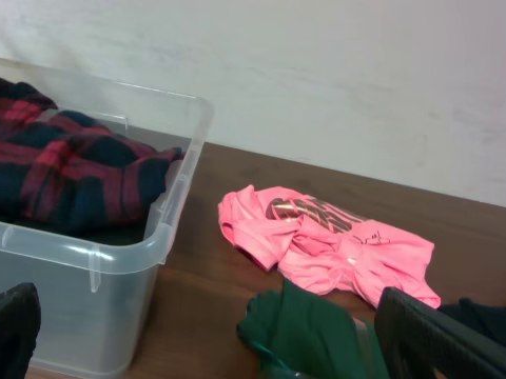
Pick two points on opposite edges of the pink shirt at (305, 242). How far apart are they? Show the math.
Actual size ≈ 22.4 cm
Edges: (219, 211), (429, 287)
Apparent size = √((429 − 219)² + (287 − 211)²) = 223 px
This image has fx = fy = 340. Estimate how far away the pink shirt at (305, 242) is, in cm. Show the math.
Depth = focal length × actual size / apparent size = 340 × 22.4 / 223 = 34.2 cm
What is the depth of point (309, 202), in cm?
38.3
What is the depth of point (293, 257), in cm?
34.4
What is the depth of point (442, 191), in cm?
61.2
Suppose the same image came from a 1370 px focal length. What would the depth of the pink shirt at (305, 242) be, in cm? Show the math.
Depth = focal length × actual size / apparent size = 1370 × 22.4 / 223 = 137.6 cm
